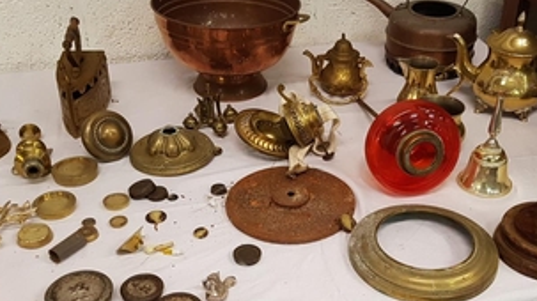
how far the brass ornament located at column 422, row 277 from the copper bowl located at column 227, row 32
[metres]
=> Approximately 0.61 meters.
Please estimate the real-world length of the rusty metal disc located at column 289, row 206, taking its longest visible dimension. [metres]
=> Approximately 0.21 meters.
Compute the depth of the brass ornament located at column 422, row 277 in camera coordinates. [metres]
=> Approximately 1.36 meters.
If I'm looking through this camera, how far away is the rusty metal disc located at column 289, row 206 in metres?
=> Approximately 1.48 meters.
